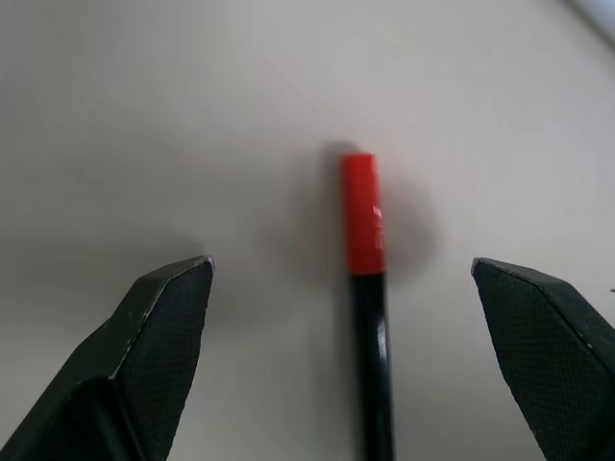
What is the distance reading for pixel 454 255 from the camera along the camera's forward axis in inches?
4.55

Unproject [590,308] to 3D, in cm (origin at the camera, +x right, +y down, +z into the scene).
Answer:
(5.1, 1.4, 6.7)

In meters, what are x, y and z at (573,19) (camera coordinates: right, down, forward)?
(0.081, -0.065, 0.114)

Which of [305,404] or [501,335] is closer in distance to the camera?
[501,335]

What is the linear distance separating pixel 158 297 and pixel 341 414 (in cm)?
7.8

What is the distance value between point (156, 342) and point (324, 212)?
0.060 meters

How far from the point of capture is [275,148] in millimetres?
109

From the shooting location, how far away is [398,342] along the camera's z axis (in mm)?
118

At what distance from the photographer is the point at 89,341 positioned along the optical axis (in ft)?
0.205

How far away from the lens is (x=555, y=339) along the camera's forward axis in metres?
0.068

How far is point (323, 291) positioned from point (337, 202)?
0.090ft

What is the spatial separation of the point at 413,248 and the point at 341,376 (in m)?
0.046

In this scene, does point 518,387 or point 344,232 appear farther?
point 344,232

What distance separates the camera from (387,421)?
0.118 meters

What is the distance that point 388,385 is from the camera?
0.118 meters

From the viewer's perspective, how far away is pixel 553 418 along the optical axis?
6.8 centimetres

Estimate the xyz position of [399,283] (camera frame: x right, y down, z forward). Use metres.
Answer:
(0.027, 0.016, 0.115)

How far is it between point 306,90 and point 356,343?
78 mm

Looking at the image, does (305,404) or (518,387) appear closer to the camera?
(518,387)

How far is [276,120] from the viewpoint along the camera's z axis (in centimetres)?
10.8

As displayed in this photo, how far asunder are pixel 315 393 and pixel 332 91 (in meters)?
0.092
